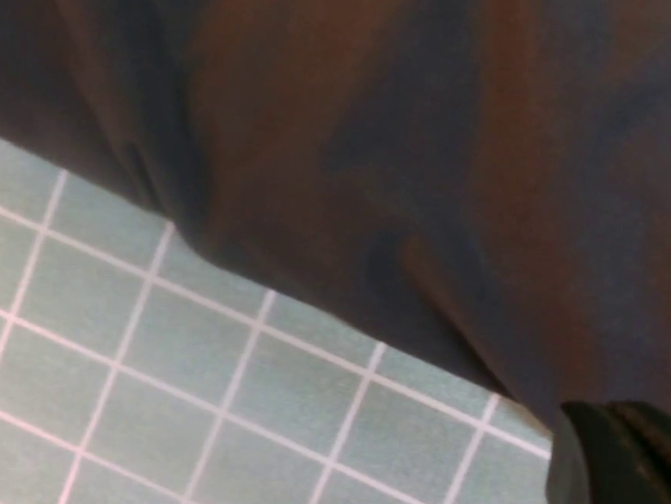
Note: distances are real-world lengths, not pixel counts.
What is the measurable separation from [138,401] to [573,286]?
0.175 m

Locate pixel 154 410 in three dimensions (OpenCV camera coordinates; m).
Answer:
(-0.072, 0.063, 0.279)

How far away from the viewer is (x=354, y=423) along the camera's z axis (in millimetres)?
270

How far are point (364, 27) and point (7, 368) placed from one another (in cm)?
19.6

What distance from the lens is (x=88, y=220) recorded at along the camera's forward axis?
28.0 cm

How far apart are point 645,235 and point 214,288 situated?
6.45 inches

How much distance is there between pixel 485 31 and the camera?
0.256 metres

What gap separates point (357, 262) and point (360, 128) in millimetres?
51

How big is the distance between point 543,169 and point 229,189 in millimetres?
119

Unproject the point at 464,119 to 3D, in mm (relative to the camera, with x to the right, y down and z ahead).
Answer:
(48, -49, 259)

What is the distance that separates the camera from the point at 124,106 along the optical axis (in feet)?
0.887

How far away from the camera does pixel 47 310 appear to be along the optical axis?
28.3 cm

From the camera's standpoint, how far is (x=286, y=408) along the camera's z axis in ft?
0.894

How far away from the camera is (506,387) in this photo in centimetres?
25.9

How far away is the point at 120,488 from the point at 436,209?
16.9 centimetres

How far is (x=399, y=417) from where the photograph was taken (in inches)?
10.53

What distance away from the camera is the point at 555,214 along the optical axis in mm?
255

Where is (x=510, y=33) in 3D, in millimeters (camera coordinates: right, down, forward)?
(64, -79, 254)
